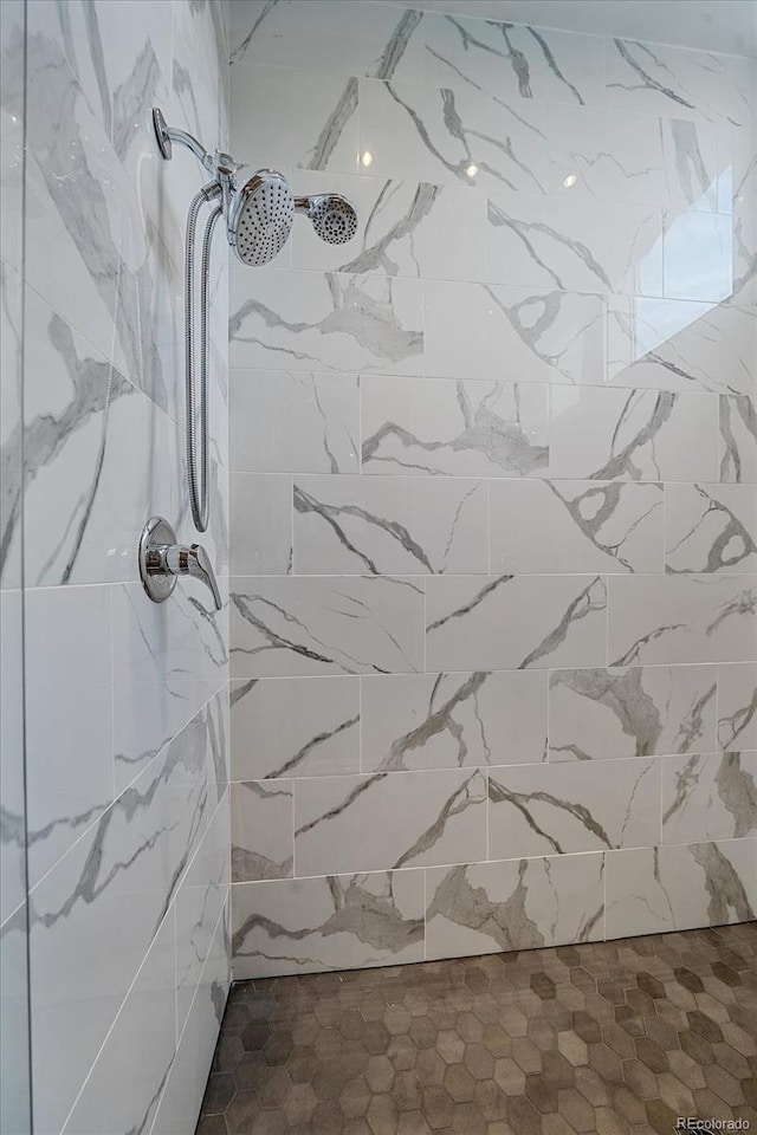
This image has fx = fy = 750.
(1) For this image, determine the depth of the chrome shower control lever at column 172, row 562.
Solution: 1.25 m.
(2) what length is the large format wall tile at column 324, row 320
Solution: 0.51 m.
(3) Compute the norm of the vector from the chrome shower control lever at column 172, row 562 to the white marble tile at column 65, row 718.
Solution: 0.39 m.
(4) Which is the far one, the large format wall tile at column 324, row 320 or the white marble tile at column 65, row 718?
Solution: The large format wall tile.
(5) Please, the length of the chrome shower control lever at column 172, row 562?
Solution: 0.18 m.
